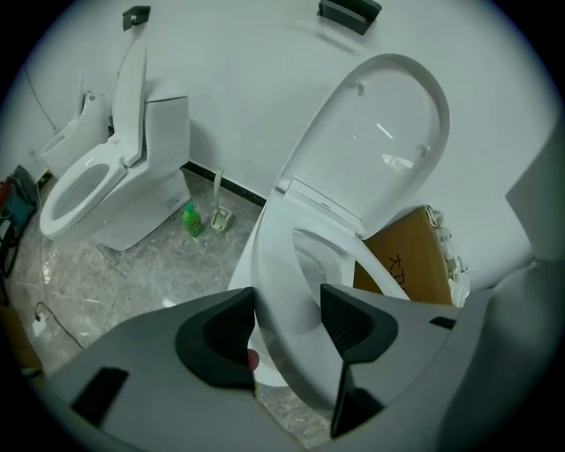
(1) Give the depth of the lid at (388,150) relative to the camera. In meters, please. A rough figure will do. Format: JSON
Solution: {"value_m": 0.29}
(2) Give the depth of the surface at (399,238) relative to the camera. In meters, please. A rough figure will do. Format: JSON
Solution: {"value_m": 0.58}
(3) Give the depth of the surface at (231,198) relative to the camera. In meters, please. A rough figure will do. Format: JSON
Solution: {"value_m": 0.86}
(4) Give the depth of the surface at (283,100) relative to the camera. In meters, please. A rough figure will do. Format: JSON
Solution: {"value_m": 0.40}
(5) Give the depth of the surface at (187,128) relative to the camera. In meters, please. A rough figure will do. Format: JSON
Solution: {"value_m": 0.40}
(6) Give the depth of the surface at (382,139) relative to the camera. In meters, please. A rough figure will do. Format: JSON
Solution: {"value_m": 0.27}
